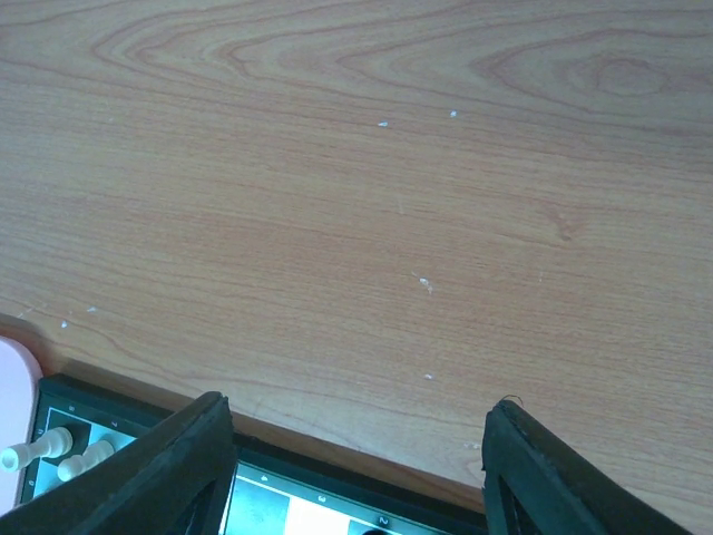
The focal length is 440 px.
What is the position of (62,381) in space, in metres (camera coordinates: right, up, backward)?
(-0.181, -0.071, -0.265)

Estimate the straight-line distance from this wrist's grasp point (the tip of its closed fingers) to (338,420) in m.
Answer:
0.142

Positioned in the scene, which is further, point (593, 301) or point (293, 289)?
point (293, 289)

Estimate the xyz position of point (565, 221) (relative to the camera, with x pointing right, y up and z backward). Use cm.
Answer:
(9.7, 2.1, -20.2)

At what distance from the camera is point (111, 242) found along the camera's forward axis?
269 millimetres

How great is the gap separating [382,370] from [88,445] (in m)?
0.179

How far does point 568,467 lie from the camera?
0.063m

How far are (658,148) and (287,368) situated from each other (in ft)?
0.681

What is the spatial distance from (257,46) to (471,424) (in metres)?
0.233

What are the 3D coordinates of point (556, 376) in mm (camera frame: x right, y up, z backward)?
(92, -51, -201)

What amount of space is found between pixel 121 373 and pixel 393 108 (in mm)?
224

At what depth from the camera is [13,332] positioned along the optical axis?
0.289m

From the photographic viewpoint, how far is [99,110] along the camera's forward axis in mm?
274

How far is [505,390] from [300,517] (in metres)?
0.120

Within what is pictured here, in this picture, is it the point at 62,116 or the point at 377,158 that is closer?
the point at 377,158

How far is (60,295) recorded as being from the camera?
0.279 m

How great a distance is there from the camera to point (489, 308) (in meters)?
0.210

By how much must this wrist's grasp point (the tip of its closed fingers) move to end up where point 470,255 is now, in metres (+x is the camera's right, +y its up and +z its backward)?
(0.054, 0.039, -0.117)

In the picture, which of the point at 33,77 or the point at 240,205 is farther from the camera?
the point at 33,77

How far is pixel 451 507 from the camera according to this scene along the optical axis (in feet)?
0.683

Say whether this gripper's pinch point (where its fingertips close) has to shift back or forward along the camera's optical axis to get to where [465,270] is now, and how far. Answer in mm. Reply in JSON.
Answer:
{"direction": "forward", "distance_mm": 118}

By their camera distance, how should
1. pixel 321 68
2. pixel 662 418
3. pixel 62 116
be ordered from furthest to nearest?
pixel 62 116
pixel 321 68
pixel 662 418

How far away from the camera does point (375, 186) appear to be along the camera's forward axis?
226 mm

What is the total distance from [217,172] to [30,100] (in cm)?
15.5

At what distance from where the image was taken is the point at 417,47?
221mm

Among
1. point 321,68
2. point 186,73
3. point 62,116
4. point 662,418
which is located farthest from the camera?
point 62,116

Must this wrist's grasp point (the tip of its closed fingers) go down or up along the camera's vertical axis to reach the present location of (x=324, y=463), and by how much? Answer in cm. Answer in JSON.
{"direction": "down", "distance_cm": 6.9}
